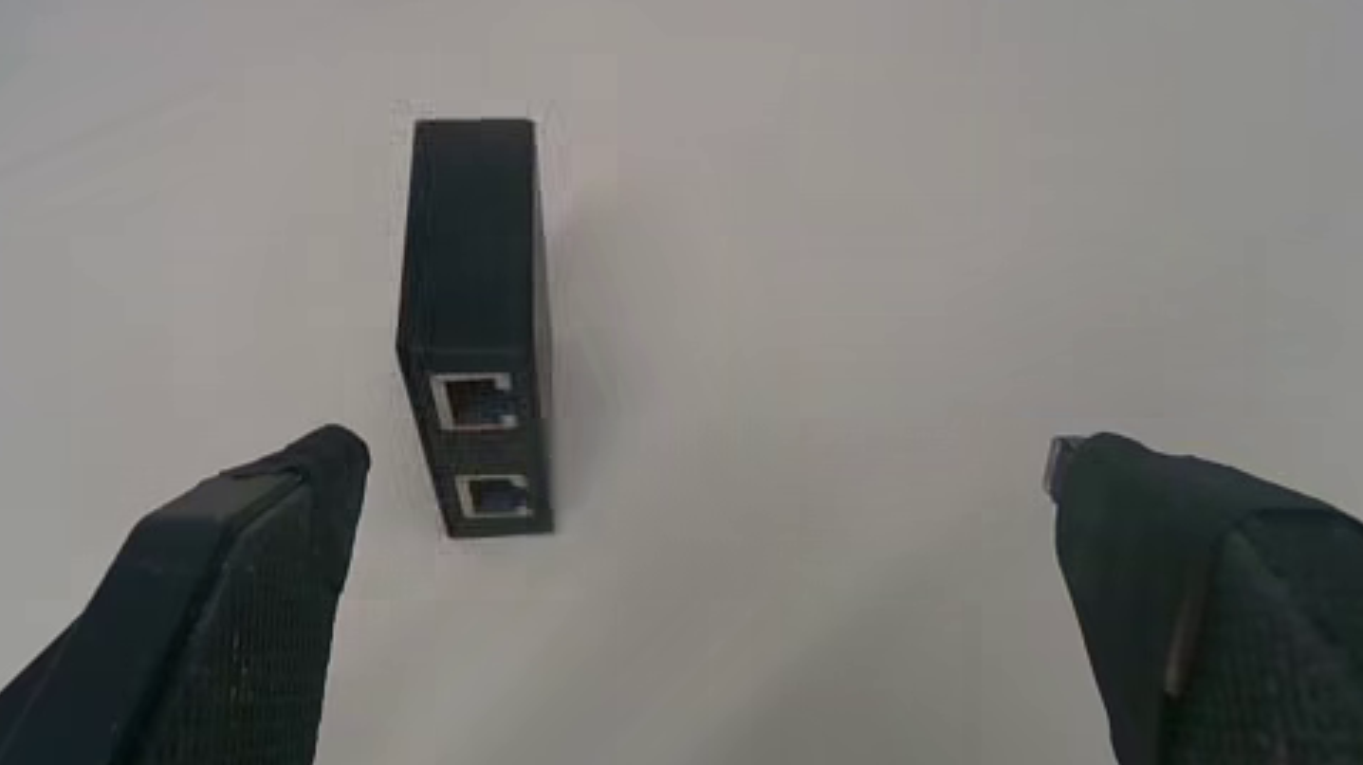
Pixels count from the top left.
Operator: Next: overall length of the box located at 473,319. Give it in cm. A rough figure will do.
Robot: approximately 7 cm
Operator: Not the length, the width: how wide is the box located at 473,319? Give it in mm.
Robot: approximately 21 mm
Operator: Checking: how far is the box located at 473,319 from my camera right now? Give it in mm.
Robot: approximately 159 mm
